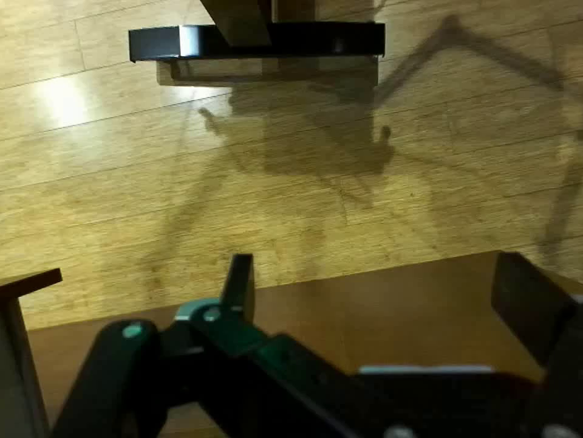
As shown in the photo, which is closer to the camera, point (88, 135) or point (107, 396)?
point (107, 396)

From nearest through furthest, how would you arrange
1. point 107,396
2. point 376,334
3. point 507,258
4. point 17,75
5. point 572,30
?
1. point 107,396
2. point 507,258
3. point 376,334
4. point 572,30
5. point 17,75

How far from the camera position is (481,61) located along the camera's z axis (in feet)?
3.783

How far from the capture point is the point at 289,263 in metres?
1.232

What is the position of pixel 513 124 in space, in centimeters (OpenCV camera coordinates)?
(57.6, -24.5, 116.2)

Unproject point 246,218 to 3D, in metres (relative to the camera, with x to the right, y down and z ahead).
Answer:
(-0.123, -0.002, 1.230)

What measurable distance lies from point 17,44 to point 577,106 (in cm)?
150.3

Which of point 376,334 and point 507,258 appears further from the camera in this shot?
point 376,334

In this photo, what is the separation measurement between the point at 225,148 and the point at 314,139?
0.801 feet

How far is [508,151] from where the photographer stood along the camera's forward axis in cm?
117.0

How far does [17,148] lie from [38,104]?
0.137 m

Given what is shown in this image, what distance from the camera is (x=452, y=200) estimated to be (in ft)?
3.908

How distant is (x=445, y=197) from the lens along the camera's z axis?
119.2cm

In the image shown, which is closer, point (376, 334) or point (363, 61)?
point (376, 334)

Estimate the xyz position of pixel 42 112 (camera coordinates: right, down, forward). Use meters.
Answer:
(-0.693, -0.295, 1.241)

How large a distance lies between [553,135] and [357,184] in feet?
1.696

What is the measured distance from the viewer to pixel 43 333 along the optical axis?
1.132 m

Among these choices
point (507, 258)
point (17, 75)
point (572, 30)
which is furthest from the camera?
point (17, 75)

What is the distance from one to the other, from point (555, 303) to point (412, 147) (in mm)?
1108

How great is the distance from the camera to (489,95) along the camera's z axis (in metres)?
1.160

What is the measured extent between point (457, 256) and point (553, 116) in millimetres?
432

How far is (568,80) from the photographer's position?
1.142 meters

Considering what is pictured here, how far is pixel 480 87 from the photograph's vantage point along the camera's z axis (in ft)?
3.805
